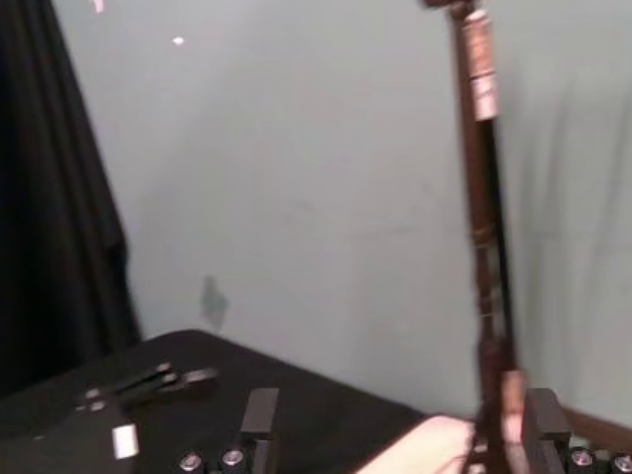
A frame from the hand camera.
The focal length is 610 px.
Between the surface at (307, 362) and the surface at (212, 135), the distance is 27.5 cm.
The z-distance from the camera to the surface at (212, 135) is 68.7 cm.
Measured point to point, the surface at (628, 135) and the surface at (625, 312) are 11.7 cm apart.
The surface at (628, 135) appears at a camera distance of 34.4 cm.
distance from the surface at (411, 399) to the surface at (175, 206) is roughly 41.0 cm
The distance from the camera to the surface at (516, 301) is 44.2 cm.
